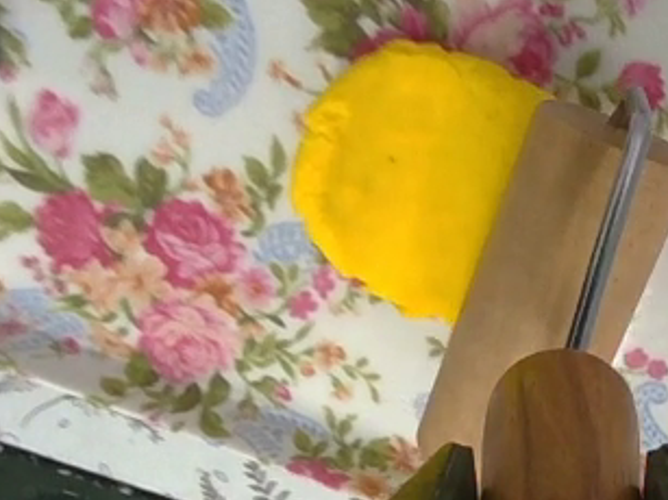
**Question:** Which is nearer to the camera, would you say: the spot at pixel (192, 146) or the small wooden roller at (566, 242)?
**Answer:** The small wooden roller at (566, 242).

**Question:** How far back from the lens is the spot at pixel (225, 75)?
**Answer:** 30.0 cm.

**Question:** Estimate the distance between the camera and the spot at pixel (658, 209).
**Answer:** 20.6 cm.

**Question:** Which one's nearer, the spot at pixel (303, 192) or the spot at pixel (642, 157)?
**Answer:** The spot at pixel (642, 157).

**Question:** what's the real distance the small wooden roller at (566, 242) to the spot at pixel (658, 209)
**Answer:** 2.5 cm.

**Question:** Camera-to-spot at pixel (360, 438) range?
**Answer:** 31.6 cm.

